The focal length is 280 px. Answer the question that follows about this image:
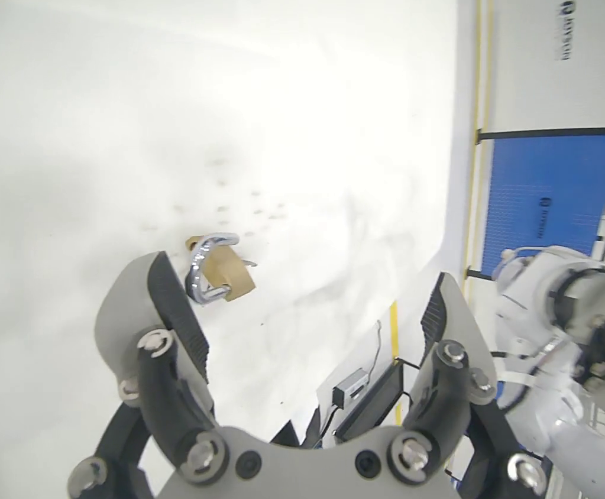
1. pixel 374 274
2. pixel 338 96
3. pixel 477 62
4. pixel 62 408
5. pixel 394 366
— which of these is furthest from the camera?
pixel 477 62

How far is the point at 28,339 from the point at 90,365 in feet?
0.119

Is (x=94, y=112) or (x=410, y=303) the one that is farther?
(x=410, y=303)

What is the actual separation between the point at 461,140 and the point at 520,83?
670 millimetres

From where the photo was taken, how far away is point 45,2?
4.82 inches

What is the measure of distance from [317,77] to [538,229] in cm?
328.6

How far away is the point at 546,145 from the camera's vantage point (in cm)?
235.2

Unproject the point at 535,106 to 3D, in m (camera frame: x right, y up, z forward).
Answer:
(2.002, 1.245, 2.307)

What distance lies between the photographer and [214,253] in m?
0.199

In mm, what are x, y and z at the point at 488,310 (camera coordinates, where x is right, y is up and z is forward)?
(2392, -779, 3424)

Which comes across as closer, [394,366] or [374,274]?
[374,274]

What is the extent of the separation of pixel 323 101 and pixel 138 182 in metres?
0.172

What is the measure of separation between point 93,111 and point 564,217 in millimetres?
3390

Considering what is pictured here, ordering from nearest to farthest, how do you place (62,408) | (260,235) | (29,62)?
(29,62) < (62,408) < (260,235)

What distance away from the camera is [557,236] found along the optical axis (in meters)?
2.491

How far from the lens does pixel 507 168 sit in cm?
265.2

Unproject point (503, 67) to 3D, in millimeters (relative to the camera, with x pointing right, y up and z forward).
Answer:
(1757, 1602, 2383)

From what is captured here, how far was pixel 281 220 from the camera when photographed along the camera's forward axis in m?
0.249

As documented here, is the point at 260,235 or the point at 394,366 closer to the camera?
the point at 260,235

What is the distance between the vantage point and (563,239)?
2.458 metres

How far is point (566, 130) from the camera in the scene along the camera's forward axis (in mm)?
2205

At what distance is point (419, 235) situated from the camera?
0.494 m

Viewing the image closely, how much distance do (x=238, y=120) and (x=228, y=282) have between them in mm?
113
